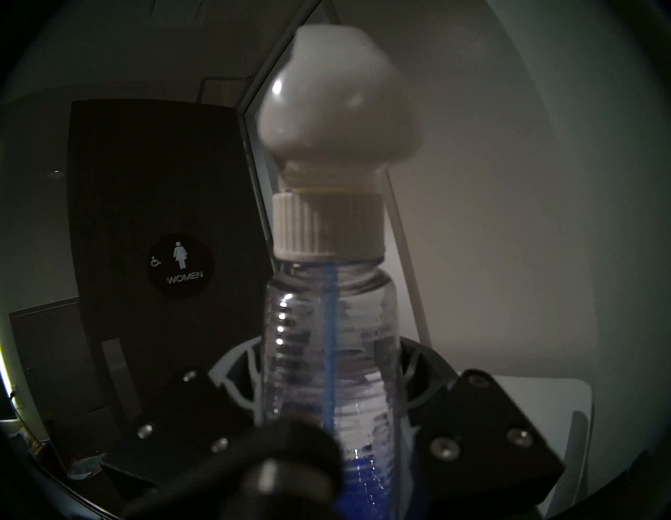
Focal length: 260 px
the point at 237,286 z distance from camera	49.3 inches
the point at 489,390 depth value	2.8 inches
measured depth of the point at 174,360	40.7 inches
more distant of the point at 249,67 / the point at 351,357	the point at 249,67
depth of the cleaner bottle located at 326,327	3.0 inches
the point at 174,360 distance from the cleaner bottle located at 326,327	49.5 inches
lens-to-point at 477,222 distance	22.0 inches
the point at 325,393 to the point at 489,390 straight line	2.0 inches
